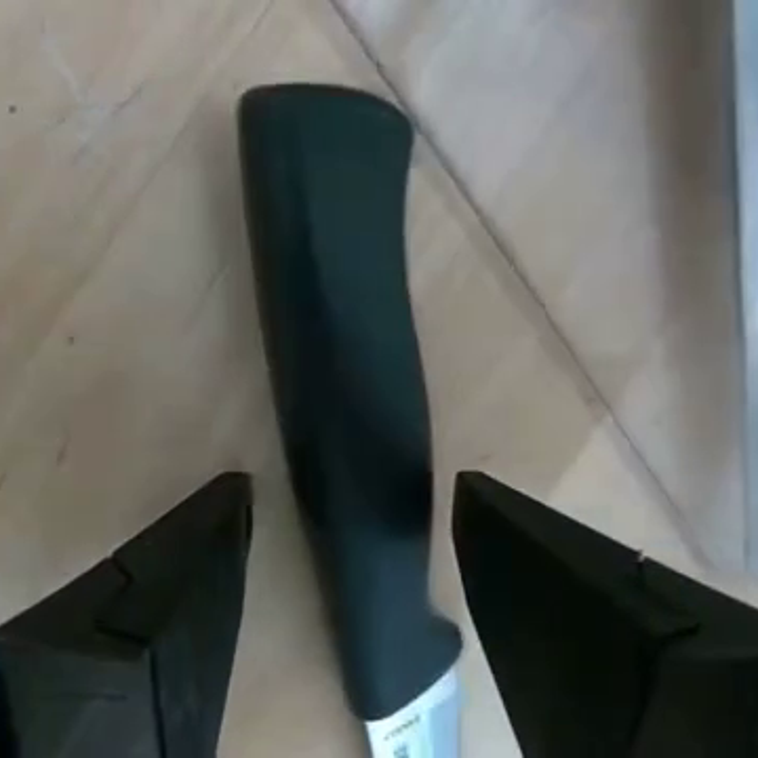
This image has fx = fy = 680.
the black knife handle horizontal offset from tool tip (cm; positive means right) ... -0.3
